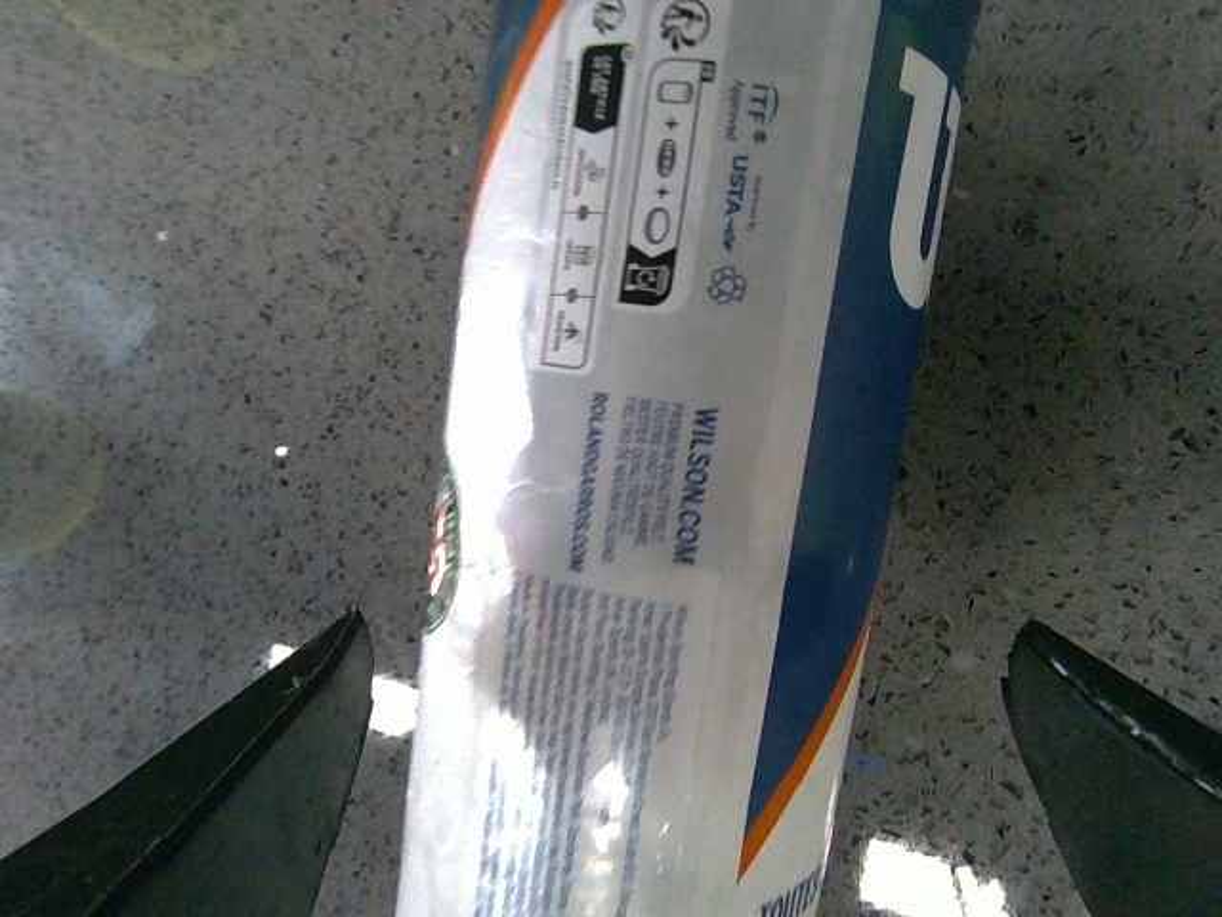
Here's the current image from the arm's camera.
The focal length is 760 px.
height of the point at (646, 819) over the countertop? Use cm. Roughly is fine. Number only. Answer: 7
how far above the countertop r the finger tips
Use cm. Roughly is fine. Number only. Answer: 7
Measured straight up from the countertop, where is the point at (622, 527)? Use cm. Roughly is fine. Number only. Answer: 7
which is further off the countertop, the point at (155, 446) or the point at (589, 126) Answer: point at (589, 126)
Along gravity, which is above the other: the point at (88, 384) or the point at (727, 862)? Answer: point at (727, 862)
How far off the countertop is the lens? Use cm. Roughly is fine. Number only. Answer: 16
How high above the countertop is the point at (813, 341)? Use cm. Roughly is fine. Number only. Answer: 6
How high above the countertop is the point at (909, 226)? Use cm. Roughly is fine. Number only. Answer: 5
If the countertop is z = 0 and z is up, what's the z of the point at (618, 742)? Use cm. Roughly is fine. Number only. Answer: 7
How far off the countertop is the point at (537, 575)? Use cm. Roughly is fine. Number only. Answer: 7
